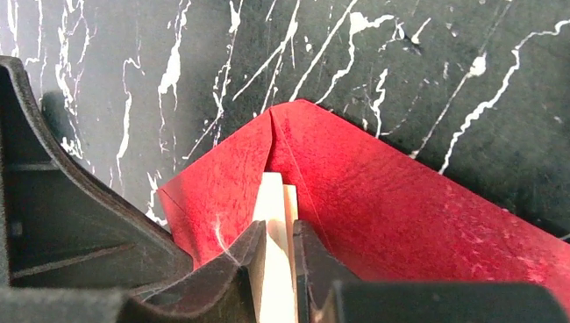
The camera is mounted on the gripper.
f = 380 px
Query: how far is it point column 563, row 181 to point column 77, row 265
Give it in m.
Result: 0.175
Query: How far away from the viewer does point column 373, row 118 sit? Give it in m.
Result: 0.123
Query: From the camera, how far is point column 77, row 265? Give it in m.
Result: 0.159
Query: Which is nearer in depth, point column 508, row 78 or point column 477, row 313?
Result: point column 477, row 313
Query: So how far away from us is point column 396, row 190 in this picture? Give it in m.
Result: 0.118
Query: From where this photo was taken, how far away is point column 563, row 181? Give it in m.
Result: 0.091
